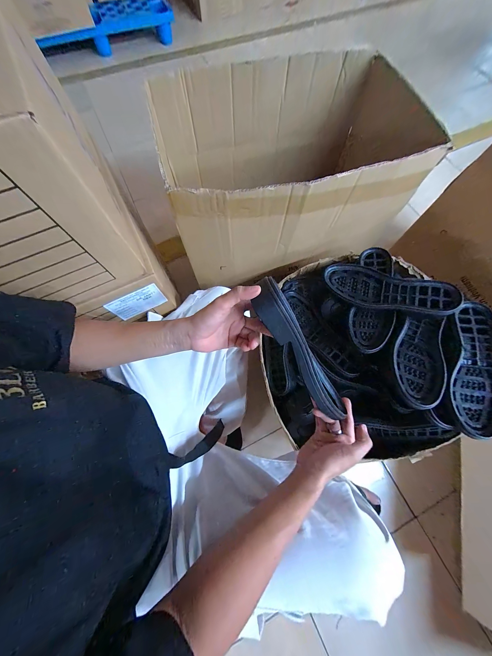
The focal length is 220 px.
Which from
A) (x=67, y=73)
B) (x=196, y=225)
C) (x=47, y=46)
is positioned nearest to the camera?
(x=196, y=225)

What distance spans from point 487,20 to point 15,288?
8.676 feet

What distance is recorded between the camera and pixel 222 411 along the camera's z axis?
23.06 inches

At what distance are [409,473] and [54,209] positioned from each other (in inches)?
44.18

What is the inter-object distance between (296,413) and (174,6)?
8.312ft

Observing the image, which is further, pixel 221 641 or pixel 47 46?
pixel 47 46

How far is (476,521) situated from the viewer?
56.3 cm

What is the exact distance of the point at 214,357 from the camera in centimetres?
49.3

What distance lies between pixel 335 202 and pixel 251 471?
545mm

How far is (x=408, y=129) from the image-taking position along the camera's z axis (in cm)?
64.4

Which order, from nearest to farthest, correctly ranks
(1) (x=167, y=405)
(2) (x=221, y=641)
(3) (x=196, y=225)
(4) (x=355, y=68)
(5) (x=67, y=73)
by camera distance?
1. (2) (x=221, y=641)
2. (1) (x=167, y=405)
3. (3) (x=196, y=225)
4. (4) (x=355, y=68)
5. (5) (x=67, y=73)

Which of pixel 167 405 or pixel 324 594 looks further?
pixel 167 405

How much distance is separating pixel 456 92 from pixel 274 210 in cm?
178.1

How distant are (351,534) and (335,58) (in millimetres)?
952

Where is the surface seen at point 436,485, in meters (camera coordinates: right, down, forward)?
(0.601, 0.497, 0.689)

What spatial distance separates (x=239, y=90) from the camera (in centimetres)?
55.1

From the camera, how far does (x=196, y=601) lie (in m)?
0.243

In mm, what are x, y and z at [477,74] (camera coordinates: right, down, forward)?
(1308, -1434, 1234)

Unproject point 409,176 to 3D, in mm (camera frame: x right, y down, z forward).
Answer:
(333, -309, 445)

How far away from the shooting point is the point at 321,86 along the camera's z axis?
57.9cm

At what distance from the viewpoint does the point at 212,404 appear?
0.599 m

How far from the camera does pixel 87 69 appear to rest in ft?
4.844

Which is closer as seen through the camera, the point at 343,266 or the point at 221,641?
the point at 221,641
